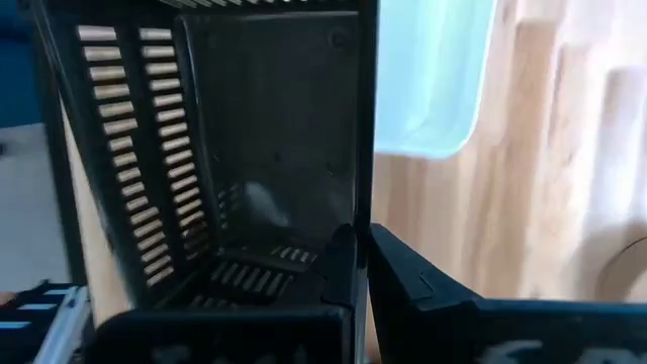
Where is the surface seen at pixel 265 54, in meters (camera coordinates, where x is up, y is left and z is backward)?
(0.071, 0.035, -0.179)

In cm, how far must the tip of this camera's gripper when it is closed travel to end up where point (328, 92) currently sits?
9.5

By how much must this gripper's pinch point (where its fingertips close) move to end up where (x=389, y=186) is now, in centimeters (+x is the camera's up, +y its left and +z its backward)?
(1.5, -5.3, -23.1)

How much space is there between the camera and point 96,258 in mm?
355

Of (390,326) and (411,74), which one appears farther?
(411,74)

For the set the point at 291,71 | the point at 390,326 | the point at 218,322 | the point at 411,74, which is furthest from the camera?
the point at 411,74

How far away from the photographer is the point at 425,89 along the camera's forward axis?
313 millimetres

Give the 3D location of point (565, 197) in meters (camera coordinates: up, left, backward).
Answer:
(-0.015, -0.250, -0.342)

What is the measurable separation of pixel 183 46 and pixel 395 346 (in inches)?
7.67

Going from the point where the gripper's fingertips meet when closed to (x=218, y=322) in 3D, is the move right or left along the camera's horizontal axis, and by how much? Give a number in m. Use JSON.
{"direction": "left", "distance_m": 0.022}

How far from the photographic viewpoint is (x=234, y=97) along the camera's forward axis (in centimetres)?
19.3

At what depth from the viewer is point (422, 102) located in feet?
1.024

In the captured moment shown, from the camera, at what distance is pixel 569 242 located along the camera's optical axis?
1.152ft

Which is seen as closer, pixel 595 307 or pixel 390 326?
pixel 595 307

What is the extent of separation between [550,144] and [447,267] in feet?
0.544

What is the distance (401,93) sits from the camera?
0.312 m

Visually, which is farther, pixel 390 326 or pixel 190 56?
pixel 190 56

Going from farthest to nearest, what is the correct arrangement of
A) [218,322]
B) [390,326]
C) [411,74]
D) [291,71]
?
1. [411,74]
2. [291,71]
3. [390,326]
4. [218,322]

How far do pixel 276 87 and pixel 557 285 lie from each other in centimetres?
37.6

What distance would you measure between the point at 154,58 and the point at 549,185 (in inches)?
14.62

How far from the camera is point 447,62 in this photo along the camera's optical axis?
0.313 metres

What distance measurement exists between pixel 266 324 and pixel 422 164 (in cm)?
32.1

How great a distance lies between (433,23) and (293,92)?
19.8cm

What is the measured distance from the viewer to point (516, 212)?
0.345m

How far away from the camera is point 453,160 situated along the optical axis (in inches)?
13.18

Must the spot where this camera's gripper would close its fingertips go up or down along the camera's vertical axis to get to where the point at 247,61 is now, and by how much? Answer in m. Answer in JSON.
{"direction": "up", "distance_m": 0.087}

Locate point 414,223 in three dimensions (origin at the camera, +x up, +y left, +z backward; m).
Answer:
(-0.043, -0.092, -0.348)
